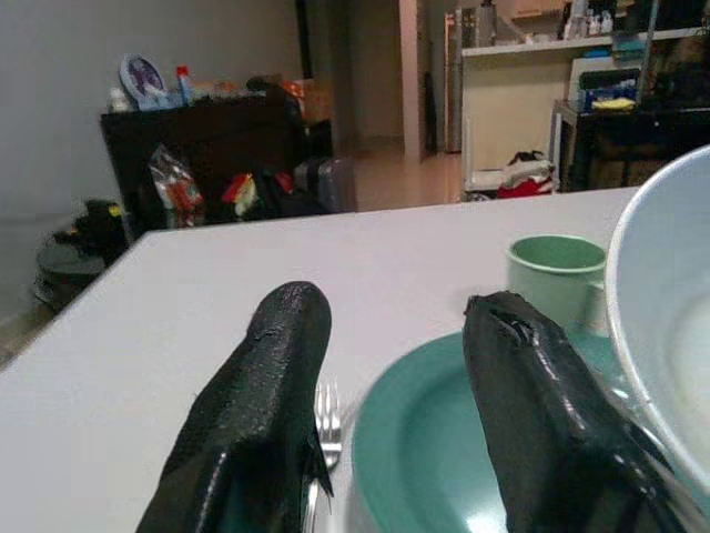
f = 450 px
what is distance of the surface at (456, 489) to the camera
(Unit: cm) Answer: I'd estimate 26.0 centimeters.
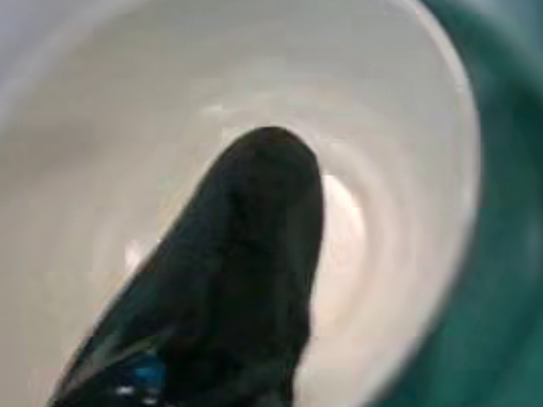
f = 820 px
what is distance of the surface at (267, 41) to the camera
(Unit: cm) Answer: I'd estimate 25.4 centimeters.
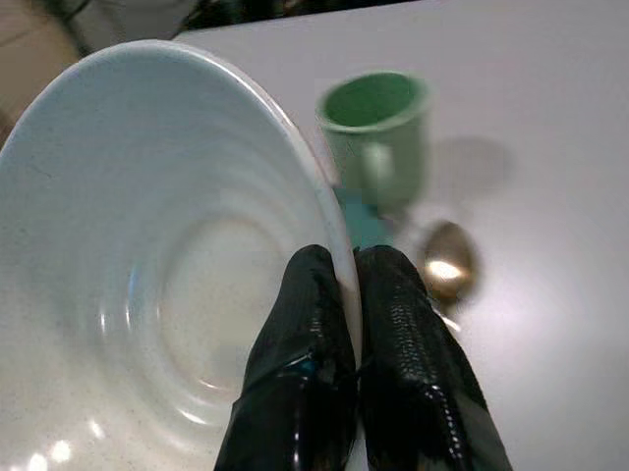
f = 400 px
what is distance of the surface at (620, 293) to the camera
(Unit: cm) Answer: I'd estimate 26.0 centimeters.
